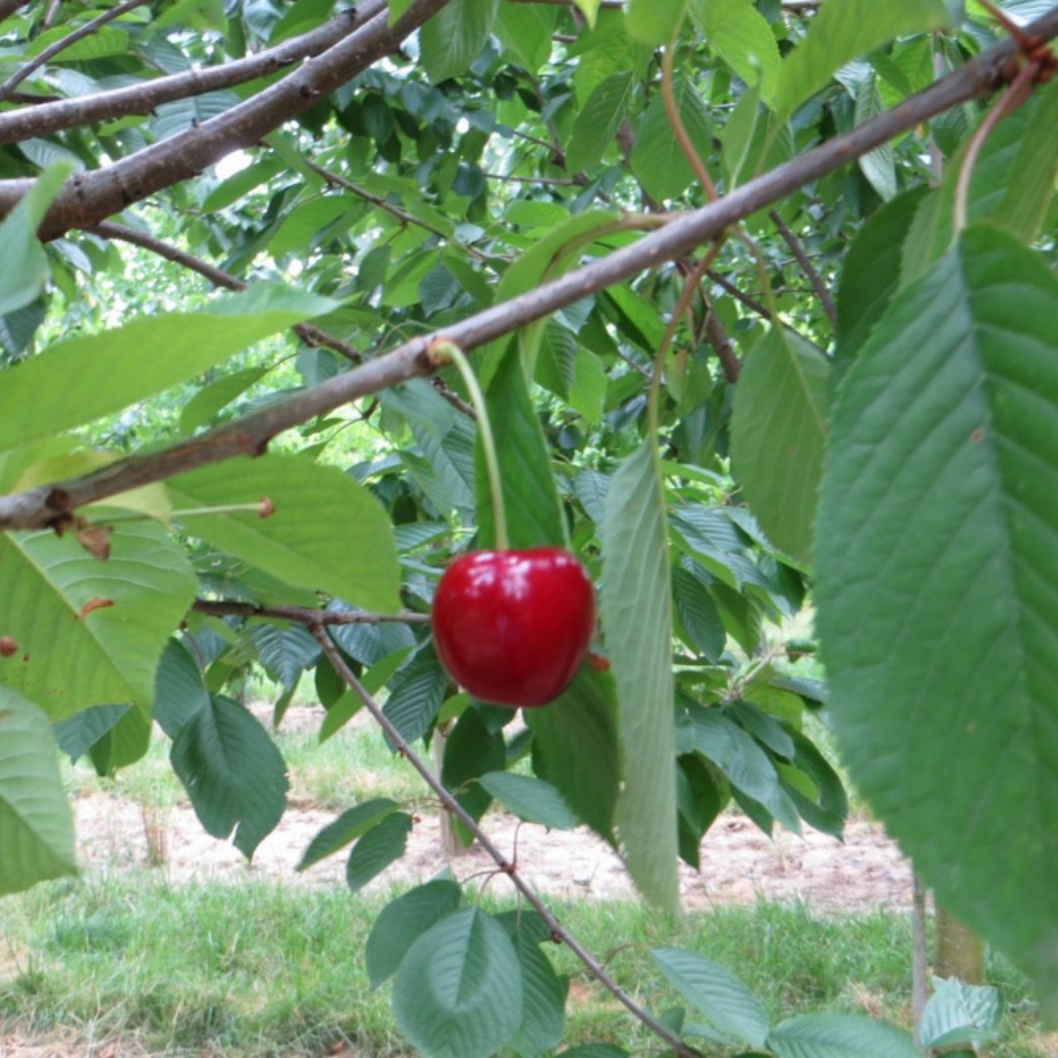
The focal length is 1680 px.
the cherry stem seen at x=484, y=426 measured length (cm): 3
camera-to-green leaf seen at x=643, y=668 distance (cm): 25
